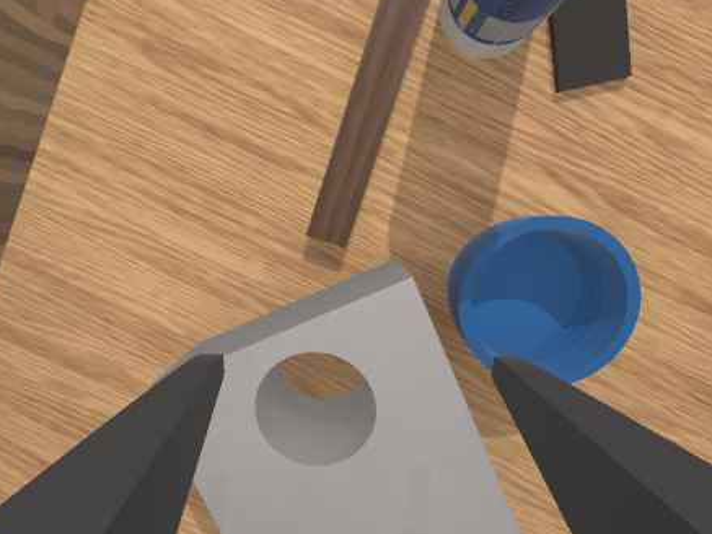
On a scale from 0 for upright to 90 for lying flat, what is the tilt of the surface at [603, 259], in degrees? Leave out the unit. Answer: 2
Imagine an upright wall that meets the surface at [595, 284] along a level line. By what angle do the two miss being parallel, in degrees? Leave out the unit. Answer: 6
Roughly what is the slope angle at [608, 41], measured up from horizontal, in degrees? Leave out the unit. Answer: 0
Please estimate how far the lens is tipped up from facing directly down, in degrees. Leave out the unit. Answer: 8
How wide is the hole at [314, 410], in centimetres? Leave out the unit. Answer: 4.6
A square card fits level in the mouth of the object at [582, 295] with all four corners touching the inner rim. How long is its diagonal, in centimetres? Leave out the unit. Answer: 6.1
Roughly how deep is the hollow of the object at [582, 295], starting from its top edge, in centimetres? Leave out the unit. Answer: 2.9
